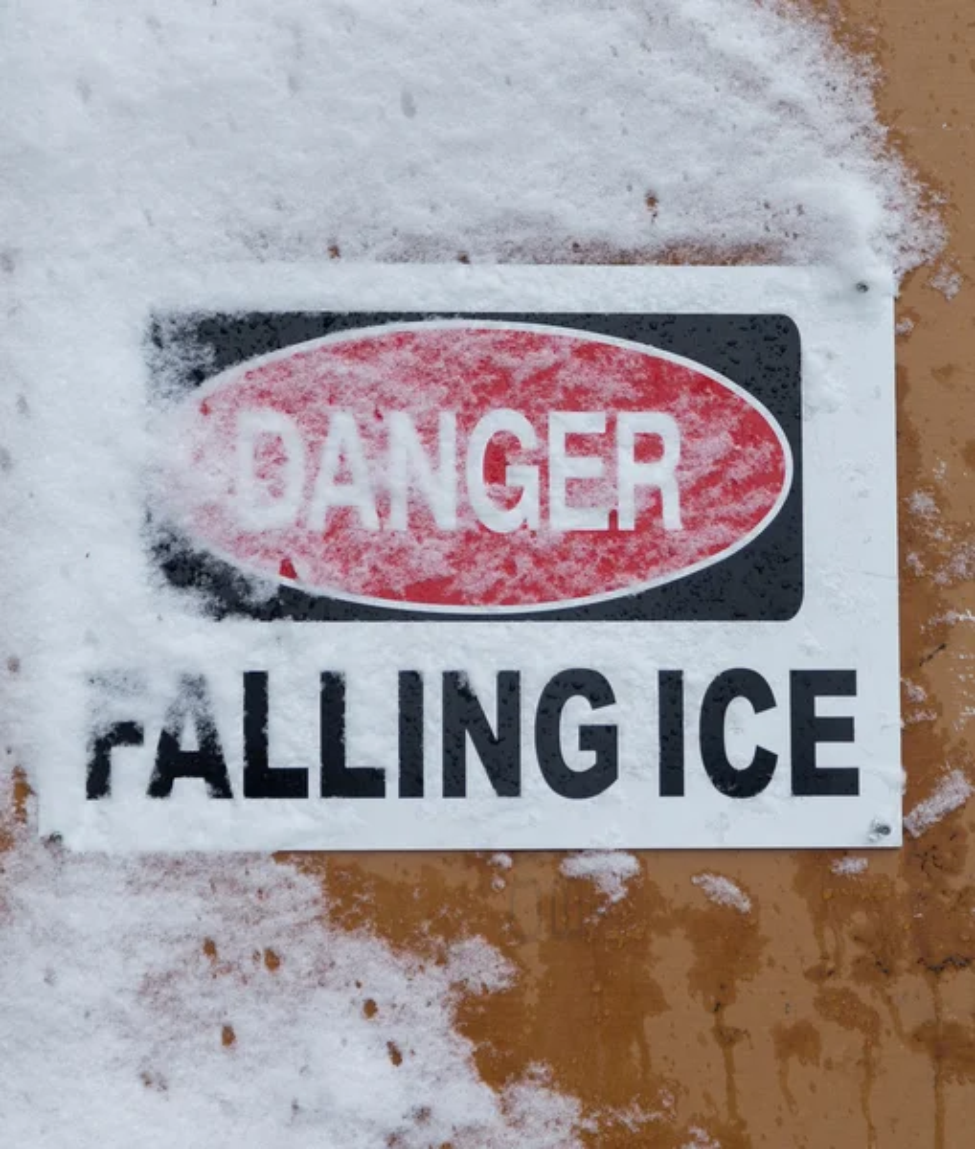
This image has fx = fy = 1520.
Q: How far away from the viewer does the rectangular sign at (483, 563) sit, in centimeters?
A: 63.2
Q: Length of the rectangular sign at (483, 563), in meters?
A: 0.347
